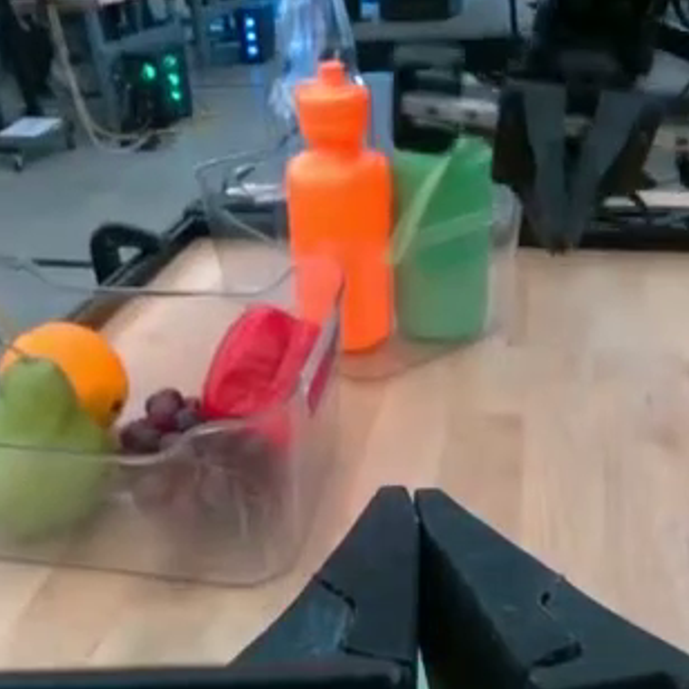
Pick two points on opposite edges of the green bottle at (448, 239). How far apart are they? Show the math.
Physical size ≈ 6.7 cm
Opposite edges: (397, 238), (491, 240)
Size in pixels = √((491 − 397)² + (240 − 238)²) = 94 px
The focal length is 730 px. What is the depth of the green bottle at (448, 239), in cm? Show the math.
Distance = focal length × physical size / size in pixels = 730 × 6.7 / 94 = 52.0 cm
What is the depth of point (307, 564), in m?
0.37
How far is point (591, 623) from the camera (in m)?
0.07
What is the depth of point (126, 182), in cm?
368.7
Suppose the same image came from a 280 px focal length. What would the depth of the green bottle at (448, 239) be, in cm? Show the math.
Distance = focal length × physical size / size in pixels = 280 × 6.7 / 94 = 20.0 cm
